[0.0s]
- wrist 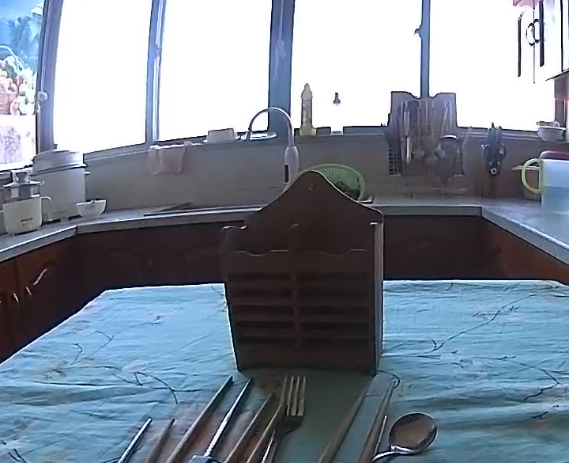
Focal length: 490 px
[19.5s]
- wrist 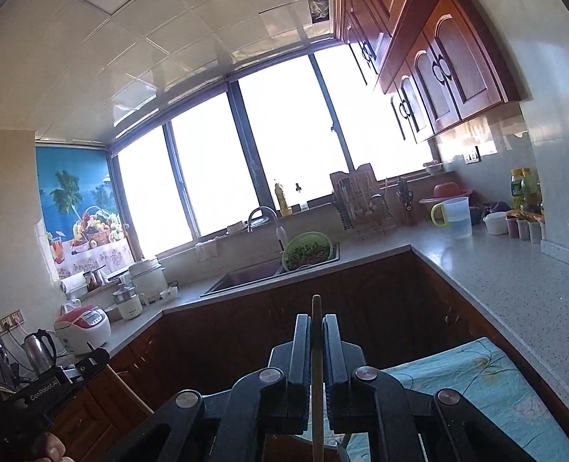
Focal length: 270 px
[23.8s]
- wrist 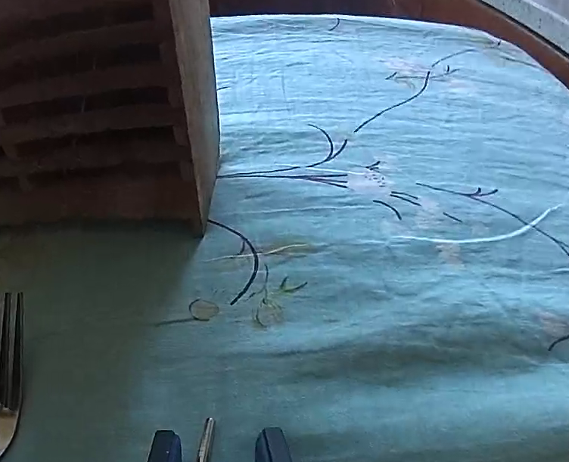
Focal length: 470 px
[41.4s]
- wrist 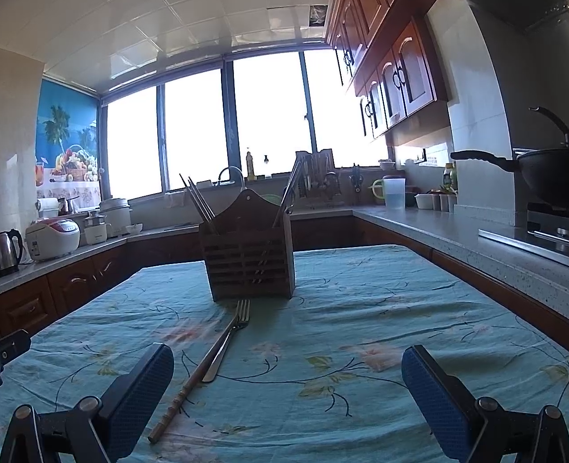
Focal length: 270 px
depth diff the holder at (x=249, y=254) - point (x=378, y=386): 0.25 m
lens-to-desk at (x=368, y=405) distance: 0.18 m
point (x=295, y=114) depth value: 2.16 m
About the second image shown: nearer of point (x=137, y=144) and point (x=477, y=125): Point (x=477, y=125)
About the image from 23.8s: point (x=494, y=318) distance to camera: 0.15 m
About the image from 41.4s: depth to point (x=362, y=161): 2.16 m
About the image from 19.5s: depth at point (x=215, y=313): 1.37 m
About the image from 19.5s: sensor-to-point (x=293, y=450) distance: 0.21 m
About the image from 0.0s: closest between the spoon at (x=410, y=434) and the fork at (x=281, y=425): The spoon
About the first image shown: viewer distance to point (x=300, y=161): 2.05 m
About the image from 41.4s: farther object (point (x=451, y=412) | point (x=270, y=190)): Point (x=270, y=190)
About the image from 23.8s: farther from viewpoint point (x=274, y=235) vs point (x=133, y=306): Point (x=274, y=235)
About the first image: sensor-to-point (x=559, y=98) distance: 1.97 m
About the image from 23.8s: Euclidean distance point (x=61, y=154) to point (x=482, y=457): 0.18 m
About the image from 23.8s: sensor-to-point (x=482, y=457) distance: 0.12 m
